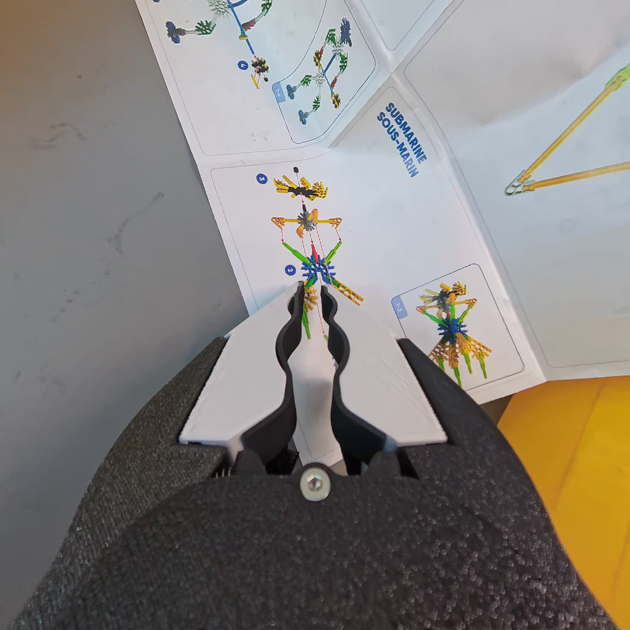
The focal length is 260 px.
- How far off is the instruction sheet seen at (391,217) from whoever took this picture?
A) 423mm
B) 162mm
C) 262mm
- B
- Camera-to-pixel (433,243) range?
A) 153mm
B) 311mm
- A
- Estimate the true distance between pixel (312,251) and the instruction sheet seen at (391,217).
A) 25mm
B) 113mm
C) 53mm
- C
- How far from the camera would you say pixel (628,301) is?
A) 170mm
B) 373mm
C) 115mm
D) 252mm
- C
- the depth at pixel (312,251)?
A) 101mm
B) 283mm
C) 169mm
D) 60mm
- C
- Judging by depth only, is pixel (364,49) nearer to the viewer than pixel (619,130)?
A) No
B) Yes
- A
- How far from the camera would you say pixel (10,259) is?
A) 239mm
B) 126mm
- B
